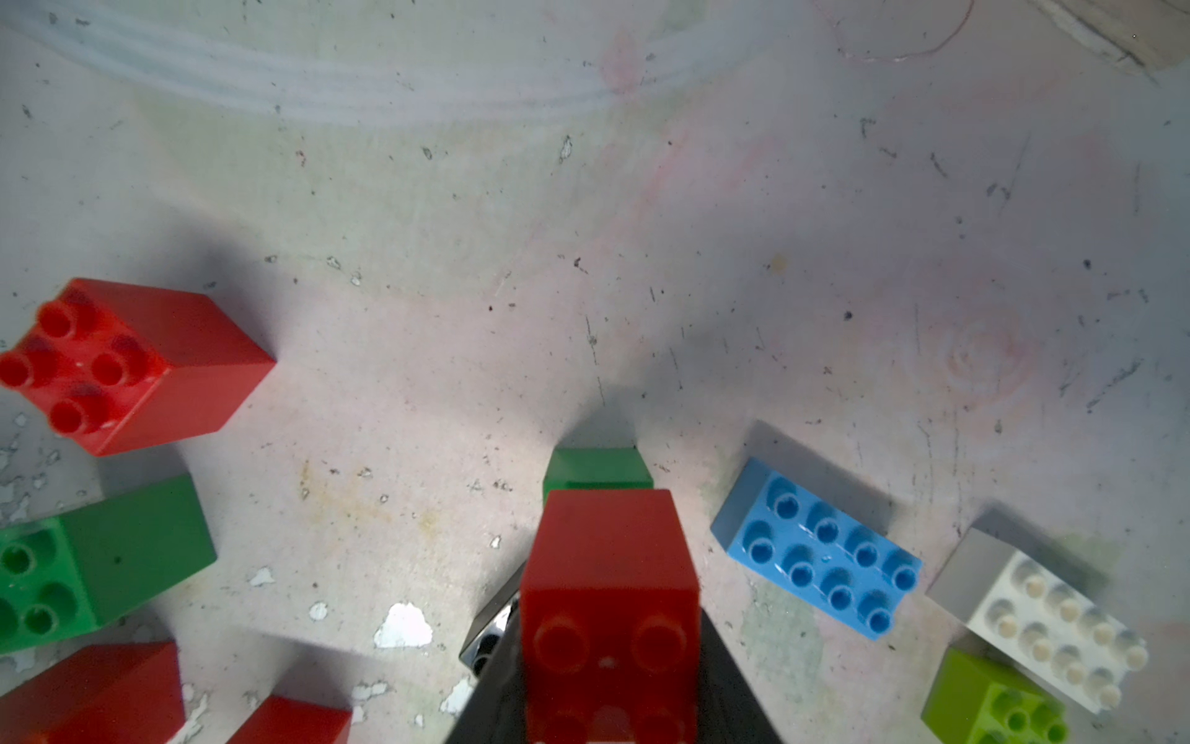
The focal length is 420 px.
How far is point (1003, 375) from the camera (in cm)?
16.3
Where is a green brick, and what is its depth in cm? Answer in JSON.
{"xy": [985, 706], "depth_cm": 15.5}
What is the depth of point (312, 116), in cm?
14.8
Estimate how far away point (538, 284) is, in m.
0.155
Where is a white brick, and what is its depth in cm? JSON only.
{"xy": [993, 587], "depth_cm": 15.0}
